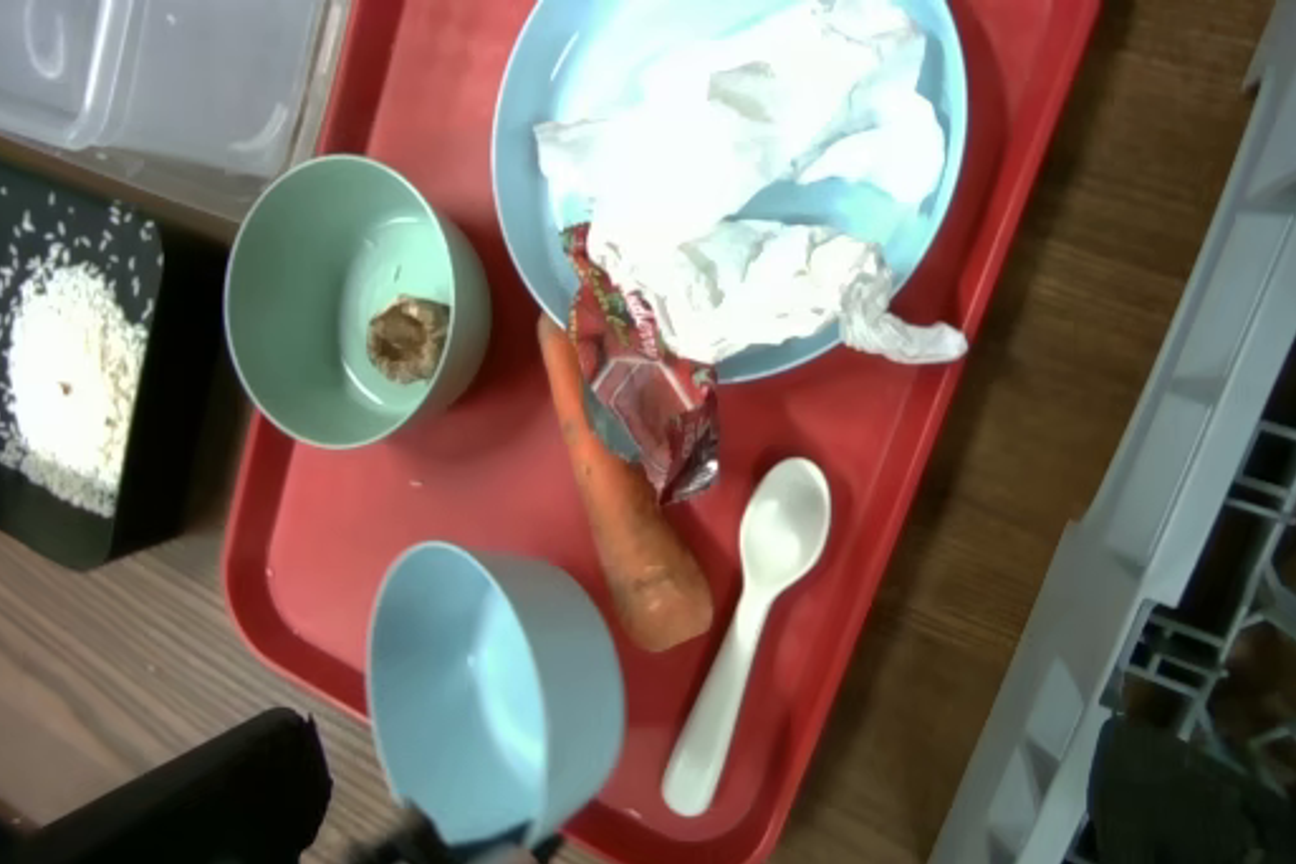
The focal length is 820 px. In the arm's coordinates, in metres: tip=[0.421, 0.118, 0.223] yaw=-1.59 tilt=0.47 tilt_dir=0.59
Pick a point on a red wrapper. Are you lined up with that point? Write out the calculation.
Red wrapper: pixel (650, 387)
Where the gripper would land: (871, 521)
Error right in the picture ≈ -0.080 m
Error up in the picture ≈ 0.048 m
Picture right, in the arm's axes = (cos(yaw), sin(yaw)) = (cos(-1.59), sin(-1.59)) = (-0.019, -1.000)
Picture up, in the arm's axes = (-sin(yaw), cos(yaw)) = (1.000, -0.019)
Move = error right · picture right + error up · picture up = -0.080 · (-0.019, -1.000) + 0.048 · (1.000, -0.019) = (0.050, 0.079) m
Goal = tip + move = (0.421, 0.118) + (0.050, 0.079) = (0.471, 0.197) m
Length of the move = √(0.050² + 0.079²) = 0.093 m
Lined up (within 0.02 m)? 0.093 ≥ 0.02, so no
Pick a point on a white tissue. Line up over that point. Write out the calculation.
White tissue: pixel (779, 102)
Where the gripper would land: (871, 521)
Error right in the picture ≈ -0.030 m
Error up in the picture ≈ 0.145 m
Picture right, in the arm's axes = (cos(yaw), sin(yaw)) = (cos(-1.59), sin(-1.59)) = (-0.019, -1.000)
Picture up, in the arm's axes = (-sin(yaw), cos(yaw)) = (1.000, -0.019)
Move = error right · picture right + error up · picture up = -0.030 · (-0.019, -1.000) + 0.145 · (1.000, -0.019) = (0.146, 0.027) m
Goal = tip + move = (0.421, 0.118) + (0.146, 0.027) = (0.567, 0.145) m
Length of the move = √(0.146² + 0.027²) = 0.148 m
Lined up to begin with (within 0.02 m)? 0.148 ≥ 0.02, so no
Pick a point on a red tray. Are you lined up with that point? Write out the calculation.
Red tray: pixel (466, 481)
Where the gripper would land: (871, 521)
Error right in the picture ≈ -0.182 m
Error up in the picture ≈ 0.008 m
Picture right, in the arm's axes = (cos(yaw), sin(yaw)) = (cos(-1.59), sin(-1.59)) = (-0.019, -1.000)
Picture up, in the arm's axes = (-sin(yaw), cos(yaw)) = (1.000, -0.019)
Move = error right · picture right + error up · picture up = -0.182 · (-0.019, -1.000) + 0.008 · (1.000, -0.019) = (0.011, 0.182) m
Goal = tip + move = (0.421, 0.118) + (0.011, 0.182) = (0.432, 0.300) m
Length of the move = √(0.011² + 0.182²) = 0.182 m
Lined up (within 0.02 m)? 0.182 ≥ 0.02, so no
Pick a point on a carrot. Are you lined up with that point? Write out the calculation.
Carrot: pixel (650, 567)
Where the gripper would land: (871, 521)
Error right in the picture ≈ -0.079 m
Error up in the picture ≈ -0.019 m
Picture right, in the arm's axes = (cos(yaw), sin(yaw)) = (cos(-1.59), sin(-1.59)) = (-0.019, -1.000)
Picture up, in the arm's axes = (-sin(yaw), cos(yaw)) = (1.000, -0.019)
Move = error right · picture right + error up · picture up = -0.079 · (-0.019, -1.000) + (-0.019) · (1.000, -0.019) = (-0.017, 0.079) m
Goal = tip + move = (0.421, 0.118) + (-0.017, 0.079) = (0.404, 0.197) m
Length of the move = √((-0.017)² + 0.079²) = 0.081 m
Lined up (within 0.02 m)? 0.081 ≥ 0.02, so no
